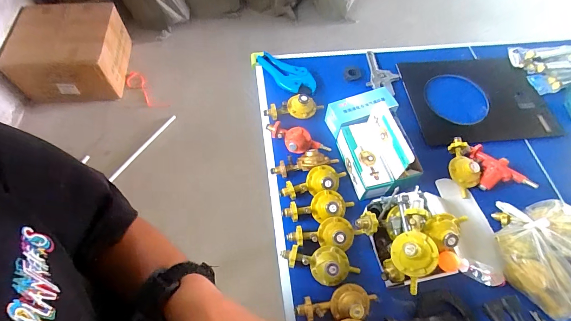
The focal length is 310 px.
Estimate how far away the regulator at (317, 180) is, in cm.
76.2
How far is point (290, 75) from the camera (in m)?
0.952
